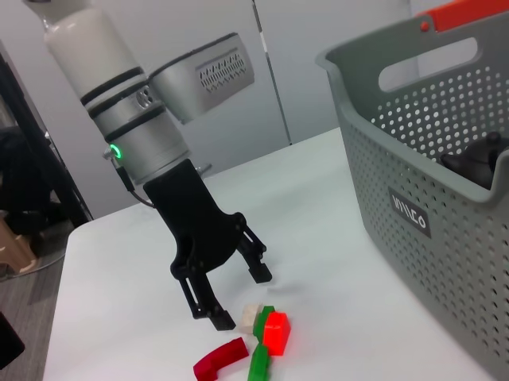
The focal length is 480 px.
Q1. Someone meant to say 'the left one' of the black label at x=403, y=206 and the red block at x=276, y=332, as the camera sees them, but said 'the right one' by mistake. Which did they intend, the black label at x=403, y=206 or the red block at x=276, y=332?
A1. The red block

Q2. When the red block at x=276, y=332 and the black label at x=403, y=206 are slid together sideways, which edge of the red block at x=276, y=332 makes contact, left or right?
A2. Right

